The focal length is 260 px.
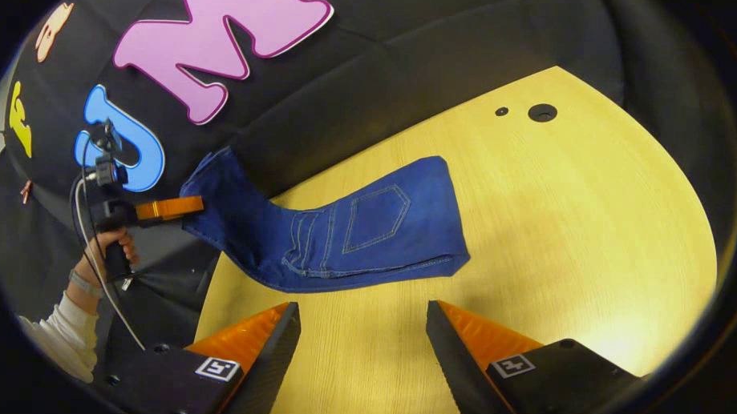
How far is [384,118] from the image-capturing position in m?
0.491

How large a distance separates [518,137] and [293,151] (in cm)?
45.4

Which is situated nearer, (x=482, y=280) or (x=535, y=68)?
(x=482, y=280)

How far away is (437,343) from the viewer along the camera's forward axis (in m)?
0.118

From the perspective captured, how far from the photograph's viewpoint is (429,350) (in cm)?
25.3

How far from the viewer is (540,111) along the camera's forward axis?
13.45 inches

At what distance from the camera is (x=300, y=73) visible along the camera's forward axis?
0.381m

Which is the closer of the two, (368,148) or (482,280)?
(482,280)

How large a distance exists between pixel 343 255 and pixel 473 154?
0.277m

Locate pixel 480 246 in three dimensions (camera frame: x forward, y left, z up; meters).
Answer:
(0.298, -0.141, -0.057)

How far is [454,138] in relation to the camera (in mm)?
431

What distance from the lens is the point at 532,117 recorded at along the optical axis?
1.142ft

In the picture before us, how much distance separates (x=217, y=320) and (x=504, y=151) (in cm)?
76.3

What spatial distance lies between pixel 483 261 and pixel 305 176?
0.473 meters

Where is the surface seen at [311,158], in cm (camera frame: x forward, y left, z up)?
(56.5, 13.0, 12.6)

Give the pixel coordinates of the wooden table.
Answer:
(577, 222)

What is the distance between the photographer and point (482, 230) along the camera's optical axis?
1.011 ft

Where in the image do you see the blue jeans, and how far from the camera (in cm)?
(370,230), 38.6 cm
